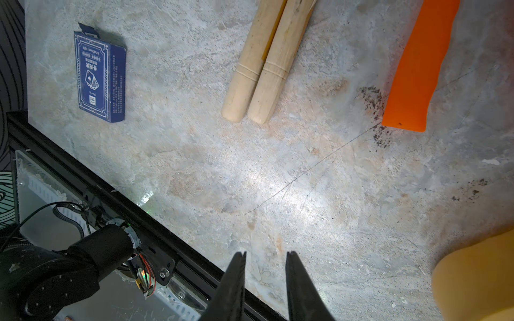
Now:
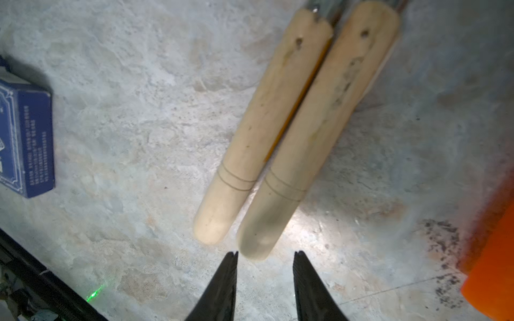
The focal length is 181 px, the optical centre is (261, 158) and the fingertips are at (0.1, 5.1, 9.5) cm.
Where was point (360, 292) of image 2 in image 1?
[329, 150]
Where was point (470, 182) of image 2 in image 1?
[382, 57]
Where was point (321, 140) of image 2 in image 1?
[290, 34]
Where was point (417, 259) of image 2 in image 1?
[359, 117]
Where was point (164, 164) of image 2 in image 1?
[200, 85]
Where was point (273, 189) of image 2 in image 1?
[267, 70]
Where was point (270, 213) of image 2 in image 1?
[266, 85]
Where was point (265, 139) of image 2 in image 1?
[261, 41]
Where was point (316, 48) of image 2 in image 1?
out of view
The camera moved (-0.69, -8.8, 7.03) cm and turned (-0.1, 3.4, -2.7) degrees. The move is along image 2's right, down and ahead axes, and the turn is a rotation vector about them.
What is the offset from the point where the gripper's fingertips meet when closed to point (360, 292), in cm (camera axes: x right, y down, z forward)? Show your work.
Same point in image 1: (329, 150)
Lens distortion: small
Without the rotation = (329, 150) rotated by (0.1, -3.4, 2.7) degrees = (317, 153)
Disparity in y = 153 - 292 = -139 px
Pixels from centre = 153 - 158 = -5 px
Depth = (focal length · move down - pixels from centre · move ahead) / disparity = (181 · (-8.8) - (-5) · 7.03) / (-139) = (-1592.8 - (-35.15)) / (-139) = -1557.65 / (-139) = 11.2 cm
Right of the camera ≈ 6.1 cm
Down from the camera ≈ 7.8 cm
Offset = (right, down, depth) - fingertips = (6.1, 7.8, 11.2) - (0.1, 5.1, 9.5) = (6.0, 2.7, 1.7) cm
Between the fingers? no
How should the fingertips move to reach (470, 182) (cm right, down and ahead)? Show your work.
Same point in image 1: (382, 57)
Lens distortion: small, but non-square pixels can throw off triangulation
Estimated depth ≈ 9.0 cm
Right of the camera = (x - centre x) · depth / focal length = (470 - 261) · 9.0 / 181 = 10.4 cm
Down from the camera = (y - centre y) · depth / focal length = (182 - 158) · 9.0 / 181 = 1.2 cm
Offset = (right, down, depth) - fingertips = (10.4, 1.2, 9.0) - (0.1, 5.1, 9.5) = (10.3, -3.9, -0.5) cm
Between the fingers? no
